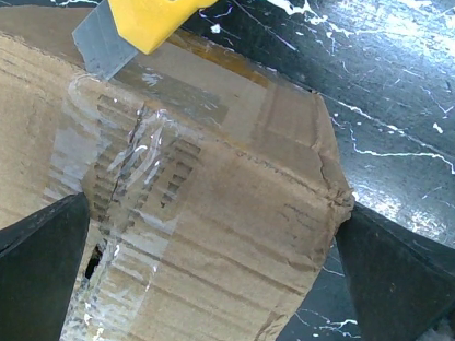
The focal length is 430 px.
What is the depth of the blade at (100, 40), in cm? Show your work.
Physical size ~ 1.9 cm
Opposite edges: (86, 17), (118, 70)
Size in the image = sqrt((118 - 86)**2 + (70 - 17)**2) = 62 px
Distance = focal length * physical size / size in the image = 430 * 1.9 / 62 = 13.2 cm
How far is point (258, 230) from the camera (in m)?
0.136
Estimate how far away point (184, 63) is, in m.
0.196
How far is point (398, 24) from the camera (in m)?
0.275
